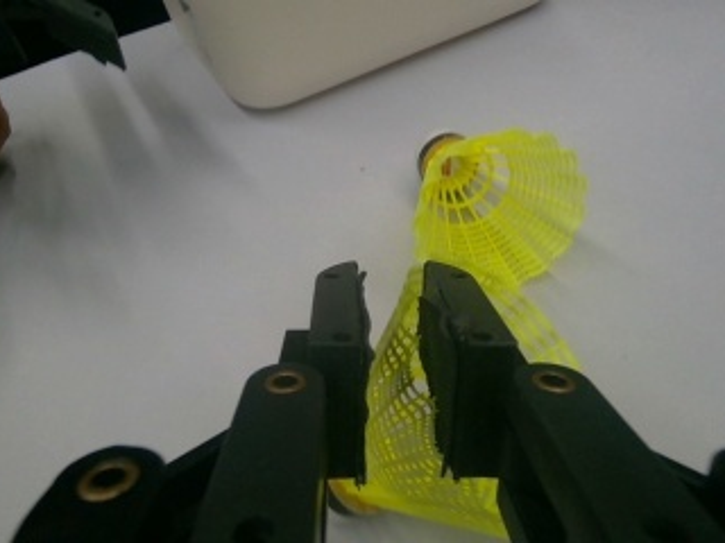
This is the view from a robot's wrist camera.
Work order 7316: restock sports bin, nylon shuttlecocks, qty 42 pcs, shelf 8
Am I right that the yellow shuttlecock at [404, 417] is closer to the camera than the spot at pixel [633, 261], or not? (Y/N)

Y

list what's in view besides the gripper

yellow shuttlecocks, white surface, pale rounded-corner object, part of something dark at top left

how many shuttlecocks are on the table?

There are two shuttlecocks.

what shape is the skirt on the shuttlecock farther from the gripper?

flared cone, open at the wide end

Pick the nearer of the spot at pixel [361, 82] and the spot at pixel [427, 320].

the spot at pixel [427, 320]

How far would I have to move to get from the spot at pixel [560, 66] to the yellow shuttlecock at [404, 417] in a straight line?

262 millimeters

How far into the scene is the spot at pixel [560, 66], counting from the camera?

292 millimeters

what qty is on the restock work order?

The work order lists 42 pcs.

